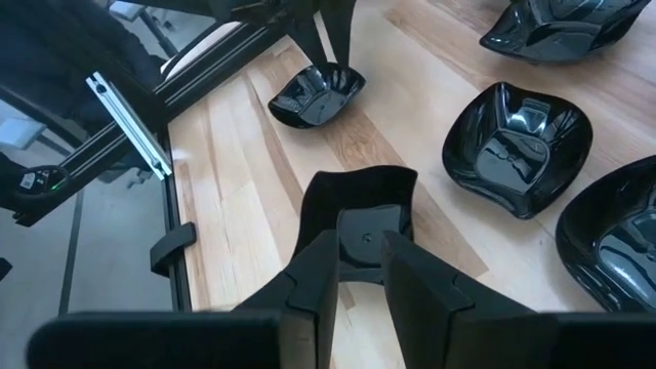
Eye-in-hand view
**Question:** Across and up/down, how far is the black dish at (549, 31) from where the TCP is pointing, in centimeters? A rough figure will do. Positive means right and down.
**Answer:** (+15, -8)

**Question:** Left of the end effector or right of it, where's the black plate at (518, 142)?
**Answer:** right

**Question:** relative position of the small glossy dish at (326, 85) wrt fingertips in gripper coords
Give it in centimeters. A rough figure will do. Positive means right and down and forward.
**Answer:** (-1, -3, +24)

**Question:** Approach-axis distance from fingertips to the black plate at (518, 142), please. Give it in centimeters. A rough figure will do.
**Answer:** 11

**Question:** how much further forward from the fingertips to the black dish at (549, 31)
Give it in centimeters. A rough figure will do.
**Answer:** 17

